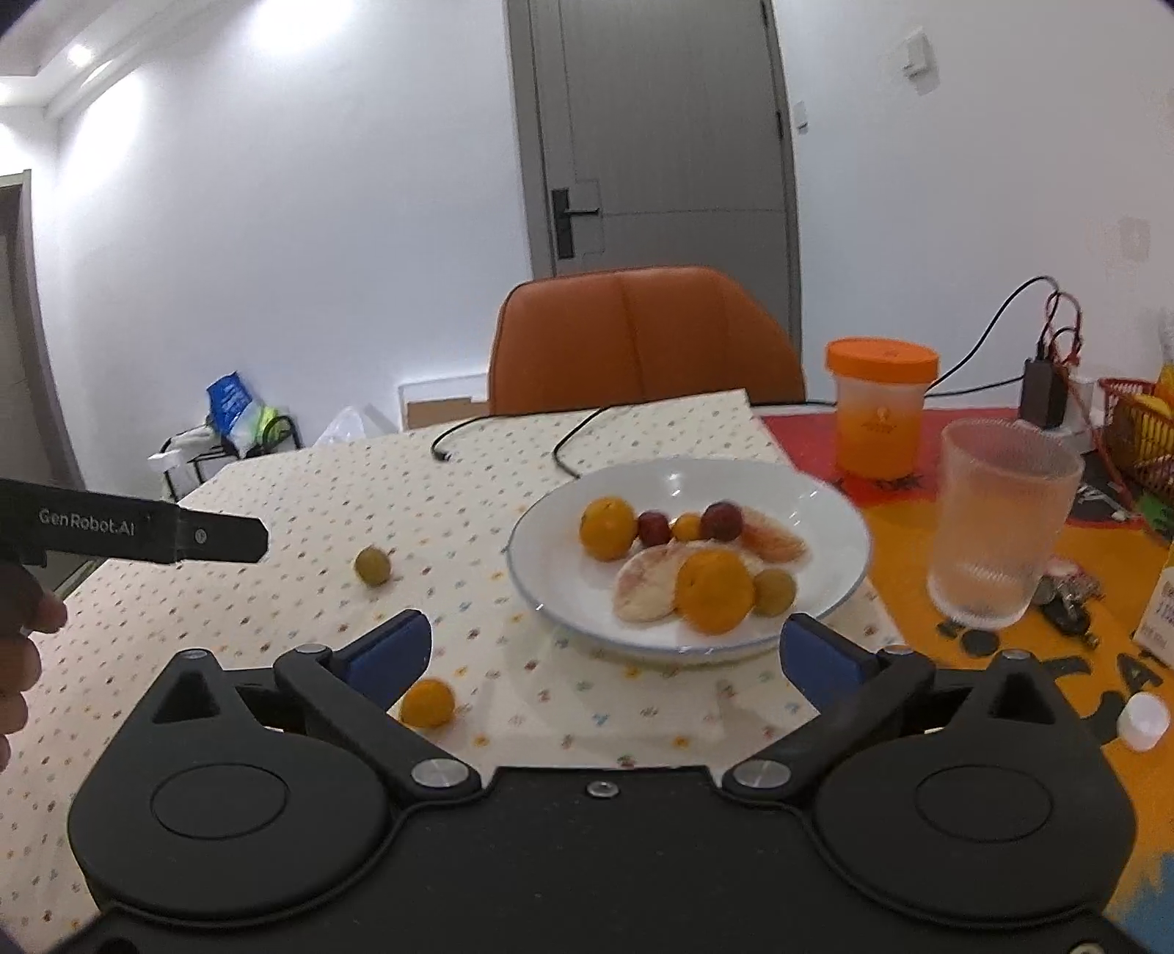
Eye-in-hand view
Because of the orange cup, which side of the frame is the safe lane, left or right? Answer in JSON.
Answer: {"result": "left"}
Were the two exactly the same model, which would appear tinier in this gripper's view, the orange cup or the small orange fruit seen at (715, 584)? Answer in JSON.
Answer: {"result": "the orange cup"}
